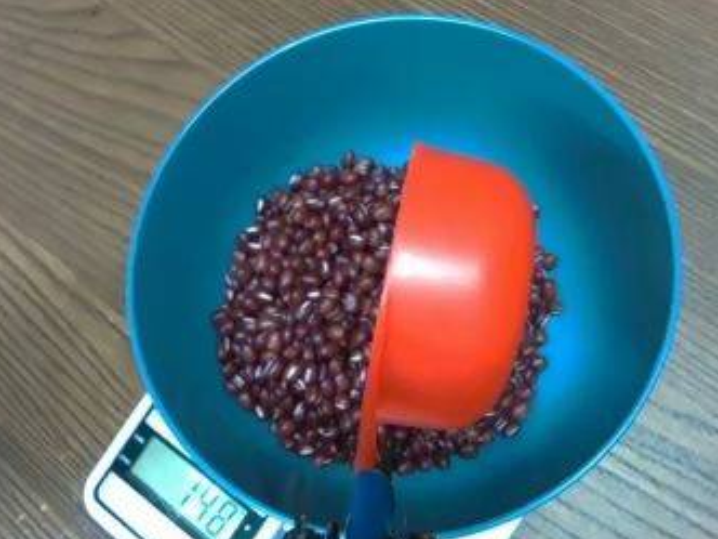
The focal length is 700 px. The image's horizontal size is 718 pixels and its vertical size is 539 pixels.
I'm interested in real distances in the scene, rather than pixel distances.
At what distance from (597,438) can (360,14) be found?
0.849 ft

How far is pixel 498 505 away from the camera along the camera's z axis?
196 mm

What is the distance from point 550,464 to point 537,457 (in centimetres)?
1.6

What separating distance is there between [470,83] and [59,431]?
0.763 feet

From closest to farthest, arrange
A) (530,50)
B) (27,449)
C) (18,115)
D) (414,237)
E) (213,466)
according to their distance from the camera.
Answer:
(414,237) < (213,466) < (530,50) < (27,449) < (18,115)

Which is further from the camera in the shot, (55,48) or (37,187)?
(55,48)

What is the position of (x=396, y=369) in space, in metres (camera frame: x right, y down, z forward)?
(0.007, 0.019, 0.130)

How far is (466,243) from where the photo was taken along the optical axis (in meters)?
0.130

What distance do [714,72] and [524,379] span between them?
7.37 inches

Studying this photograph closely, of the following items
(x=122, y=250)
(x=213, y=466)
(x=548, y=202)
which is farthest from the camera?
(x=122, y=250)

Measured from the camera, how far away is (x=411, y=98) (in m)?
0.266

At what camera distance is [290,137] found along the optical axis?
0.886 ft

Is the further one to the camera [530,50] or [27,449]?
[27,449]

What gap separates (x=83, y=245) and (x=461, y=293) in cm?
26.7

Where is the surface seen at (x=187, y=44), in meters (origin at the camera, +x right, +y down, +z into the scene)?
(-0.090, -0.117, 0.377)

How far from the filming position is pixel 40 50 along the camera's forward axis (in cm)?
39.0

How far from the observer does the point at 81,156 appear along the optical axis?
0.363 meters

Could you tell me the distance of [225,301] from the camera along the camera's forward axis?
267 mm

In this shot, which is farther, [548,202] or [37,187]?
[37,187]

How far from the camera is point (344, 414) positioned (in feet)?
0.797

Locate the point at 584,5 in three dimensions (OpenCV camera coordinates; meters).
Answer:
(0.112, -0.130, 0.351)

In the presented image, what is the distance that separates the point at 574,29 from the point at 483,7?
0.153 feet

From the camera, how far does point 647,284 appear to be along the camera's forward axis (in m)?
0.210
